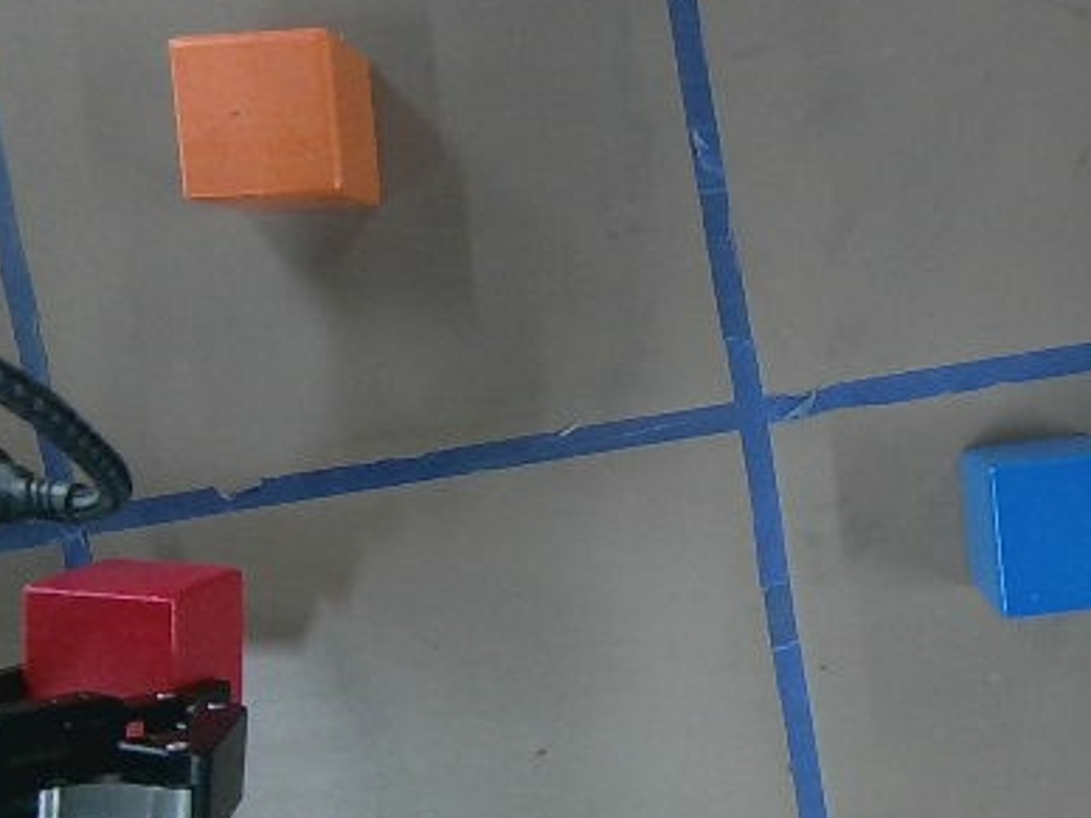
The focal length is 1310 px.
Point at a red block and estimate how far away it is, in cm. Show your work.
Location: (119, 625)
Endpoints: (26, 627), (242, 630)
Apparent span = √((242 − 26)² + (630 − 627)²) = 216 px
Real span ≈ 6.3 cm
Depth = focal length × real span ÷ apparent span = 1310 × 6.3 ÷ 216 = 38.2 cm
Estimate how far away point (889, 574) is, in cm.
46.0
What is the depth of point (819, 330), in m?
0.449
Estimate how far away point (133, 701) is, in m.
0.357
